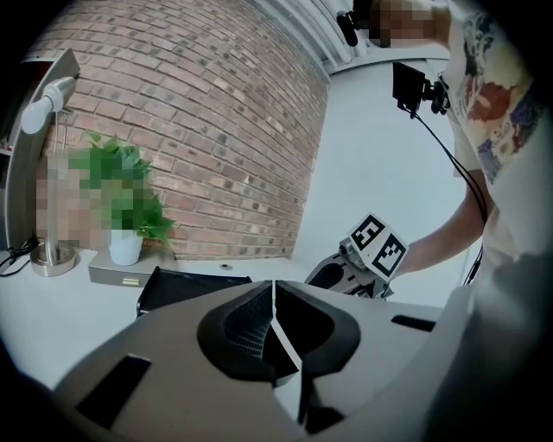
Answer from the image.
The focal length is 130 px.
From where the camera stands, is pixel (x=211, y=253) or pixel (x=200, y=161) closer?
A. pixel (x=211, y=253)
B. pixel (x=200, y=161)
B
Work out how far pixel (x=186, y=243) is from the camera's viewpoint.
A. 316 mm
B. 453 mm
B
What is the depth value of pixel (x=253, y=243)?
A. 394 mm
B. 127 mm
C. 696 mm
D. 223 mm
C
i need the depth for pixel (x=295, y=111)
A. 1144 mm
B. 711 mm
B
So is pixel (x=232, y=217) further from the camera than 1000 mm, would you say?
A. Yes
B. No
B
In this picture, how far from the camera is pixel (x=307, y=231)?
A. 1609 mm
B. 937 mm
B
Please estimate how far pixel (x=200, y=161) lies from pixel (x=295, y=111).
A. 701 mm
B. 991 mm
A
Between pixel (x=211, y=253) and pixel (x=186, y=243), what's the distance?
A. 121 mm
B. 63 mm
A
